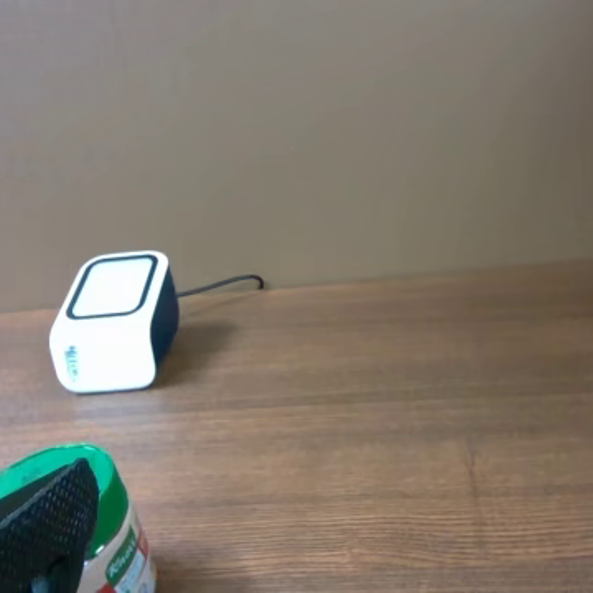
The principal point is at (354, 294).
Please report the offset of the boxy white scanner from the fingertips as a signed x, y, z triple in cm along the camera axes x forward, y left, z up.
36.2, 20.4, 1.0
Output the position of the jar minus the position of the fingertips, along camera axes x forward, y left, z up, in cm.
15.4, 11.0, -9.4
